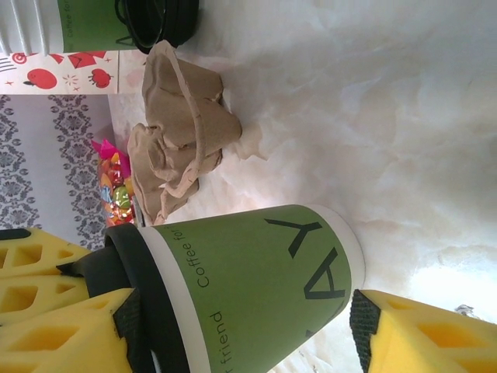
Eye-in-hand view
- Would the takeout coffee at <256, 287> need a longer hook than the brown pulp carrier at <182, 132> to pull it in to the camera?
- No.
- If depth keying removed only the more distant of the brown pulp carrier at <182, 132> and the takeout coffee at <256, 287>, would the takeout coffee at <256, 287> stay in the picture?
- Yes.
